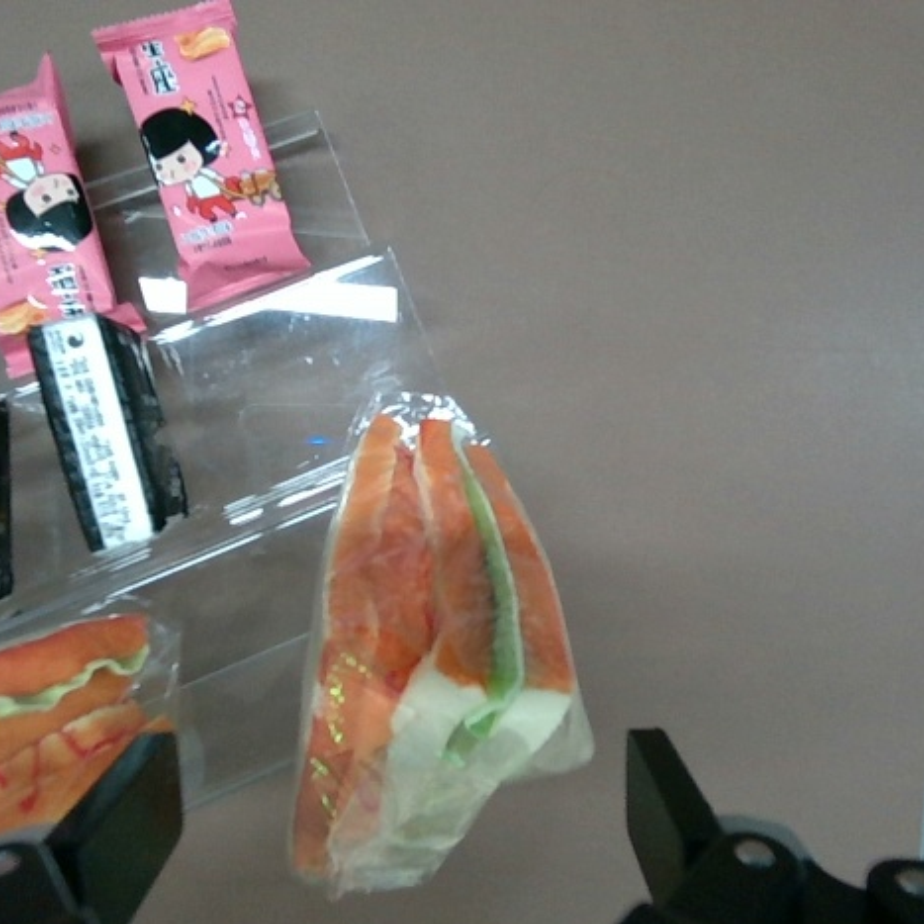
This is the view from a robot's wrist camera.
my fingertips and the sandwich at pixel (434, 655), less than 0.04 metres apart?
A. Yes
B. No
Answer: A. Yes
